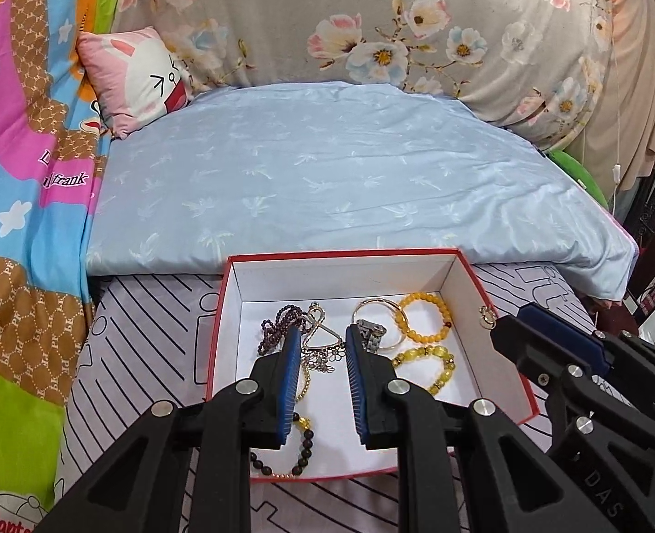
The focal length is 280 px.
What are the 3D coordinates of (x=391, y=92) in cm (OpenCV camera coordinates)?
(22.8, -60.4, 83.8)

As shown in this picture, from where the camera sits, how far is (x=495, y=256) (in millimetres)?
333

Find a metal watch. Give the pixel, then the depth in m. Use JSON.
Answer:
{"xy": [371, 332], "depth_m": 0.249}

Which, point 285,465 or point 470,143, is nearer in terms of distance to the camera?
point 285,465

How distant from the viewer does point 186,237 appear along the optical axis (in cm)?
29.2

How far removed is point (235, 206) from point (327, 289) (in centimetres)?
16.2

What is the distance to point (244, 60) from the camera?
0.731m

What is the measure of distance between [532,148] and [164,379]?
4.082ft

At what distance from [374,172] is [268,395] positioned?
1.362 feet

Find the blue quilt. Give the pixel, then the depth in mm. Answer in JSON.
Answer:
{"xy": [330, 177], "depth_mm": 409}

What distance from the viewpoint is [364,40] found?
0.714 meters

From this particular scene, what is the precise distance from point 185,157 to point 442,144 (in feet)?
1.850

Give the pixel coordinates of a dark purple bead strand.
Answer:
[278,325]

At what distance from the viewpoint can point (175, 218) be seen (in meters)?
0.313

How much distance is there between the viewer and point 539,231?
37.7cm

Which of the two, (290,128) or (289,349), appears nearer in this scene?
(289,349)

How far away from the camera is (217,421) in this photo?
6.3 centimetres

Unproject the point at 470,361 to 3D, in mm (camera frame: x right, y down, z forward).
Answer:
(142, 94, 244)

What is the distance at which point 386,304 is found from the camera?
0.961 ft

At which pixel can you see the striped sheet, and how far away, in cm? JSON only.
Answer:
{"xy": [138, 328], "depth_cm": 24.3}

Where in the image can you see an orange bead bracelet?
(424, 317)

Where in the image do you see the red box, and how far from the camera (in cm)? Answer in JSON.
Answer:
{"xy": [498, 365], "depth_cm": 20.1}

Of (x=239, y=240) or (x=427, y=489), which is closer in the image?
(x=427, y=489)
